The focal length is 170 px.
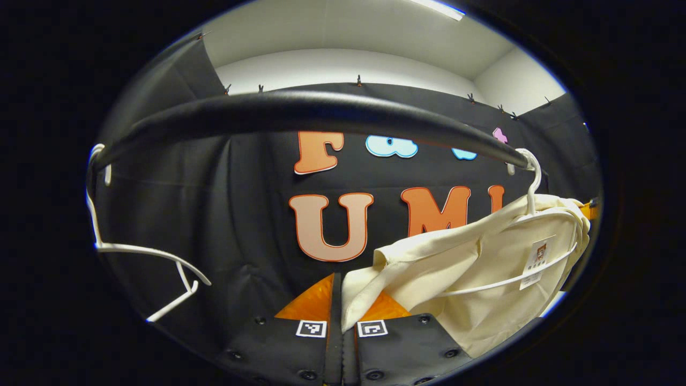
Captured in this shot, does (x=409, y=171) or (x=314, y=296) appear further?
(x=409, y=171)

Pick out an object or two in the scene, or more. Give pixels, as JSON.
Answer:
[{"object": "cream garment", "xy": [471, 279]}, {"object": "black rail", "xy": [300, 110]}, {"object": "empty white hanger", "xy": [137, 249]}]

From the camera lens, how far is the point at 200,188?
0.45 m

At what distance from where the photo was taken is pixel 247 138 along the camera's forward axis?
2.236 feet

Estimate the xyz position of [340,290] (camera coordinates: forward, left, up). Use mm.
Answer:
(109, 2, -80)

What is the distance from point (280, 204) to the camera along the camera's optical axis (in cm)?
67.7

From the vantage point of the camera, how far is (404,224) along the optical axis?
0.62 m

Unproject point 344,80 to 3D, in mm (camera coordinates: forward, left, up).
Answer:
(790, -13, 761)

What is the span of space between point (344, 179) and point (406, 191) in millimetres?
245

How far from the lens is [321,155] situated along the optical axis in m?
0.68

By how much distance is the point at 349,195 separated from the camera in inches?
25.32

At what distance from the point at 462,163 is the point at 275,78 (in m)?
1.23

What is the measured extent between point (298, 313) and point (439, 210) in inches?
26.78

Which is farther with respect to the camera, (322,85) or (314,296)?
(322,85)

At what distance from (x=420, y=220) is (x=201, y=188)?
2.735 ft

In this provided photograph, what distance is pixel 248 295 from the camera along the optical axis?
529mm

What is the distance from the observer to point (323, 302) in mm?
93

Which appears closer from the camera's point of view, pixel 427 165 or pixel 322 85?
pixel 427 165
